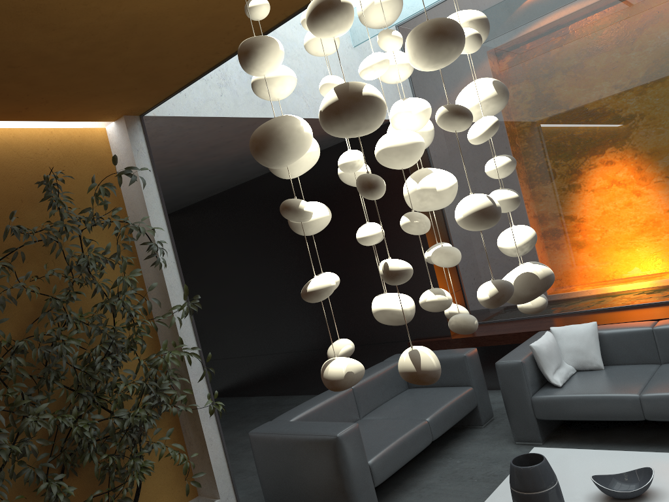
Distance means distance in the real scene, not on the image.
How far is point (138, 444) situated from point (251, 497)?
1.43 meters

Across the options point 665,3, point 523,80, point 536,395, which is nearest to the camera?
point 536,395

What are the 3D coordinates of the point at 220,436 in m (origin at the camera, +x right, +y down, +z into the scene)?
(-0.77, 1.24, 3.89)

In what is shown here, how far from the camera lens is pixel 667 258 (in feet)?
17.0

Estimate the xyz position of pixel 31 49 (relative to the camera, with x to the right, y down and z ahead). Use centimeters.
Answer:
(-135, -90, 258)

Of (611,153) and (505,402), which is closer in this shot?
(505,402)

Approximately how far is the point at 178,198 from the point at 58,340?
15.0ft

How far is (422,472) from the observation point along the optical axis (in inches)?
174

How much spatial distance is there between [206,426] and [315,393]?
3.98 m

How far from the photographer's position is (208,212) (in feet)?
27.9

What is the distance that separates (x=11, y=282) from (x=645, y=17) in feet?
17.4

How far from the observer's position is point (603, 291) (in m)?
5.58

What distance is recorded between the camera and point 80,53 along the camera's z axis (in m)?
2.74

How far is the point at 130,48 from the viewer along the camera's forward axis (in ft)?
9.24

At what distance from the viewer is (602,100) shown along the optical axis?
531cm

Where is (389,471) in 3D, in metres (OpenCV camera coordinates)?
(0.38, 1.51, 3.97)

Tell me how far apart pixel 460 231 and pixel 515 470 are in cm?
369

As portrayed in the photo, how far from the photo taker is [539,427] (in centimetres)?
437

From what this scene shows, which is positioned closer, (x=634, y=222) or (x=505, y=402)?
(x=505, y=402)

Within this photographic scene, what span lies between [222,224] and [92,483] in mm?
5193

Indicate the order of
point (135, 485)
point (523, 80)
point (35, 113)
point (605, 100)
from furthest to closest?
point (523, 80), point (605, 100), point (135, 485), point (35, 113)

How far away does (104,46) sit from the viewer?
2.74 meters

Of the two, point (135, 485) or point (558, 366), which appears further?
point (558, 366)
